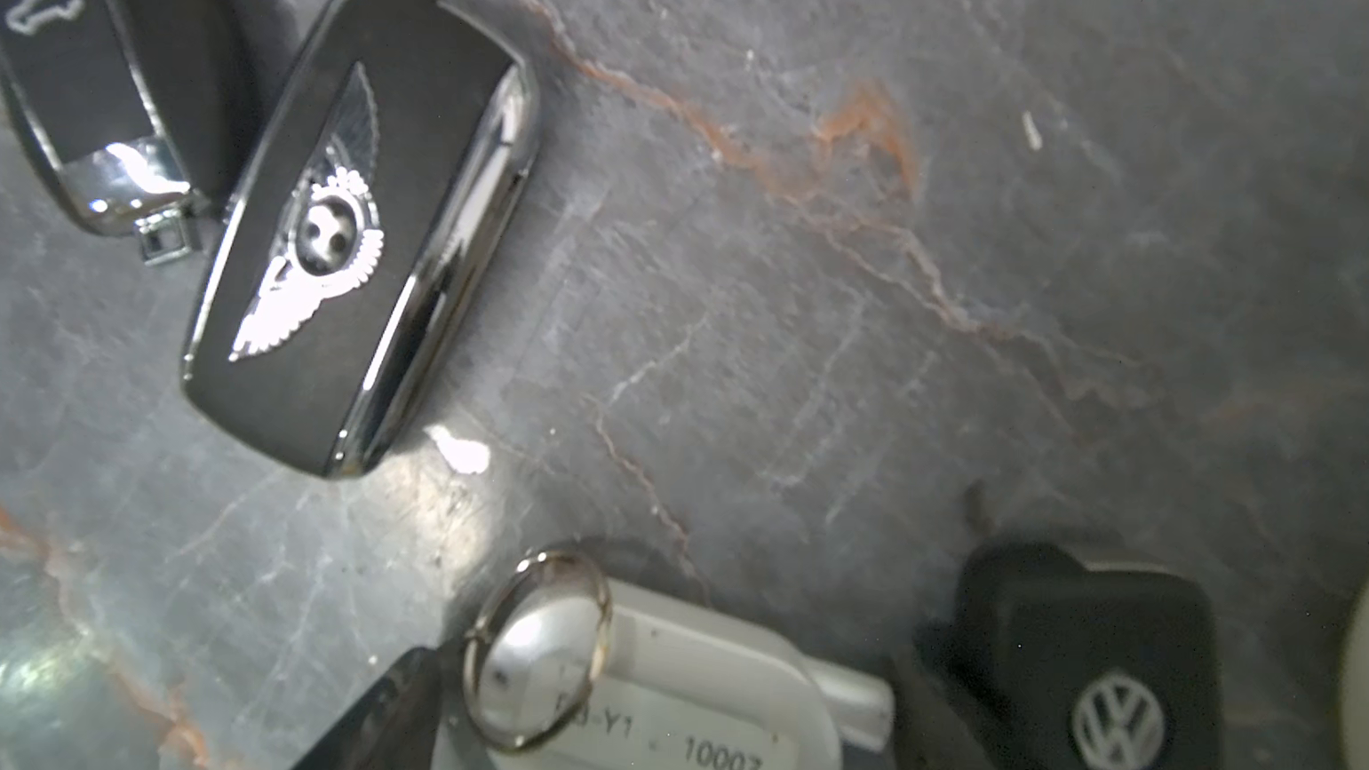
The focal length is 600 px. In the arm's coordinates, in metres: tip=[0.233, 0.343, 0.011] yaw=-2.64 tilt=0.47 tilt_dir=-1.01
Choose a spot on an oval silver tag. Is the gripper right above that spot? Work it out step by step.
Oval silver tag: pixel (689, 752)
Where the gripper would land: (669, 662)
Error right in the picture ≈ 0.003 m
Error up in the picture ≈ -0.005 m
Picture right, in the arm's axes = (cos(yaw), sin(yaw)) = (cos(-2.64), sin(-2.64)) = (-0.877, -0.481)
Picture up, in the arm's axes = (-sin(yaw), cos(yaw)) = (0.481, -0.877)
Move = error right * picture right + error up * picture up = 0.003 * (-0.877, -0.481) + (-0.005) * (0.481, -0.877) = (-0.005, 0.003) m
New position = tip + move = (0.233, 0.343) + (-0.005, 0.003) = (0.228, 0.346) m
Length of the move = sqrt((-0.005)^2 + 0.003^2) = 0.006 m
Lined up (within 0.02 m)? 0.006 < 0.02, so yes
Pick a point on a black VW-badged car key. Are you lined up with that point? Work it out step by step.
Black VW-badged car key: pixel (1104, 696)
Where the gripper would land: (669, 662)
Error right in the picture ≈ 0.058 m
Error up in the picture ≈ 0.004 m
Picture right, in the arm's axes = (cos(yaw), sin(yaw)) = (cos(-2.64), sin(-2.64)) = (-0.877, -0.481)
Picture up, in the arm's axes = (-sin(yaw), cos(yaw)) = (0.481, -0.877)
Move = error right * picture right + error up * picture up = 0.058 * (-0.877, -0.481) + 0.004 * (0.481, -0.877) = (-0.049, -0.031) m
New position = tip + move = (0.233, 0.343) + (-0.049, -0.031) = (0.184, 0.312) m
Length of the move = sqrt((-0.049)^2 + (-0.031)^2) = 0.058 m
Lined up (within 0.02 m)? 0.058 >= 0.02, so no
